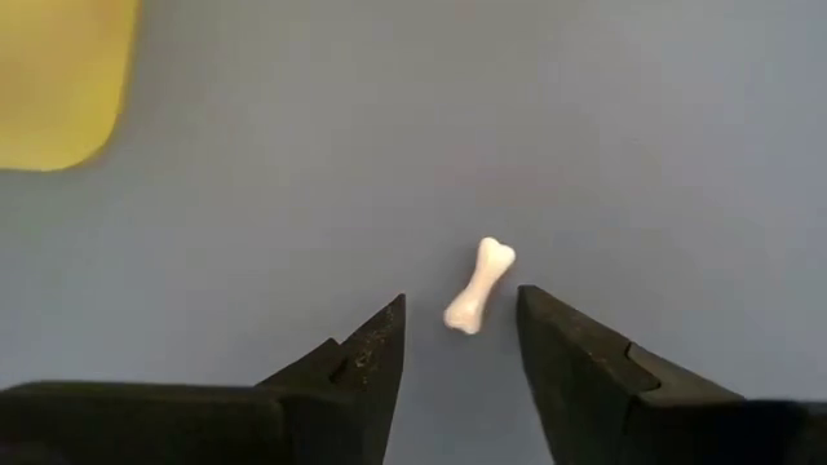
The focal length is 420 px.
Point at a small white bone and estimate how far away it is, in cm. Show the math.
Location: (481, 284)
Endpoints: (457, 330), (500, 243)
Size in pixels = √((500 - 457)² + (330 - 243)²) = 97 px
True size ≈ 2.5 cm
Depth = focal length × true size / size in pixels = 420 × 2.5 / 97 = 10.8 cm
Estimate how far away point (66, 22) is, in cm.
10.2
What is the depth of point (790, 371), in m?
0.104
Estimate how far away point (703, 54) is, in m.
0.117
